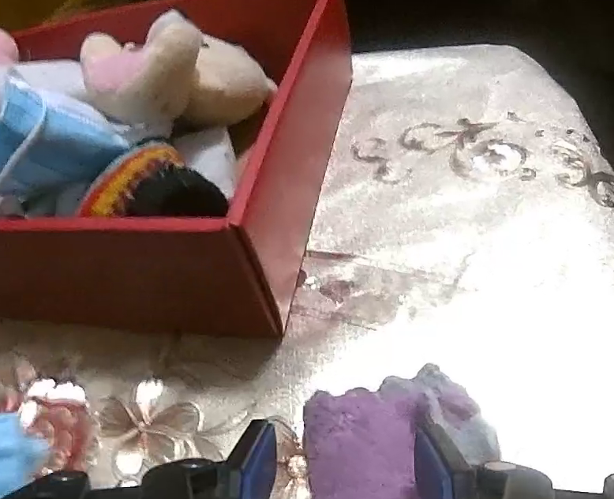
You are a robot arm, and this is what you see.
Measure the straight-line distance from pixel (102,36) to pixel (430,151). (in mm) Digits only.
183
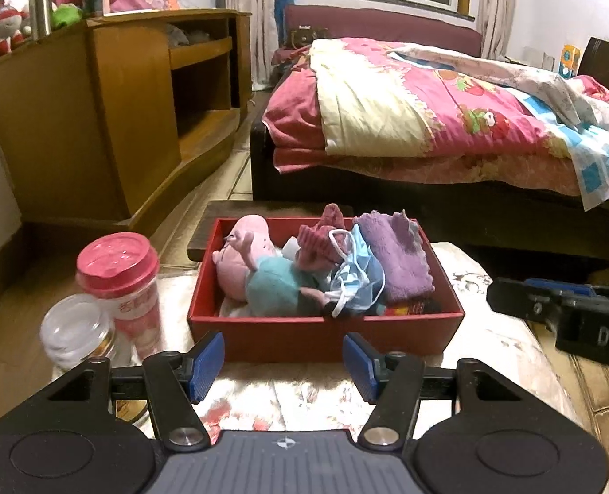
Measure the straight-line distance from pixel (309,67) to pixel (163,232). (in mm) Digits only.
643
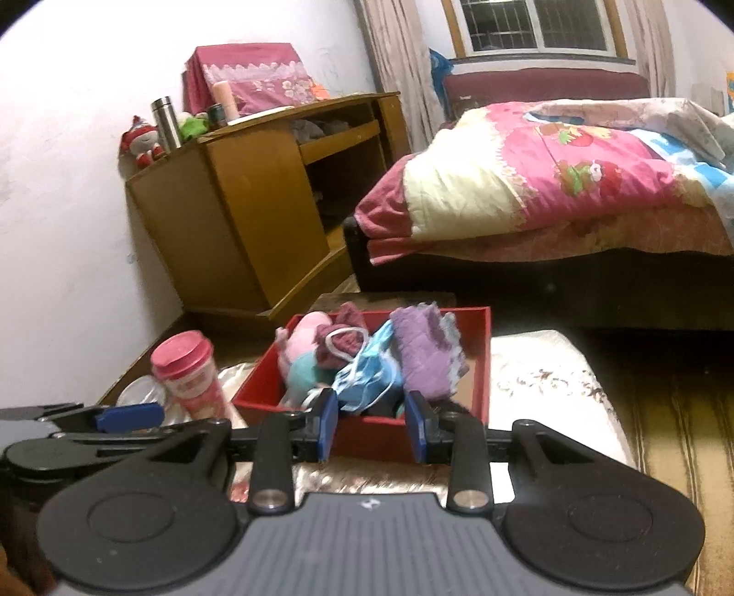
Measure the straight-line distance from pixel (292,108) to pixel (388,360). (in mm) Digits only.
900
